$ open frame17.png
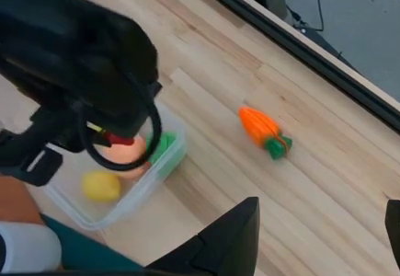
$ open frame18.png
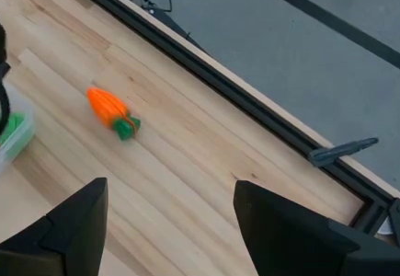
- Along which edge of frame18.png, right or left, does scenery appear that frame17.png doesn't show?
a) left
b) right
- b) right
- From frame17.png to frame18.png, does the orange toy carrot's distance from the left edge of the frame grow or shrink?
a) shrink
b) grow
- a) shrink
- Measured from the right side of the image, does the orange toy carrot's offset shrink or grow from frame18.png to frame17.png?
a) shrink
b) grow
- a) shrink
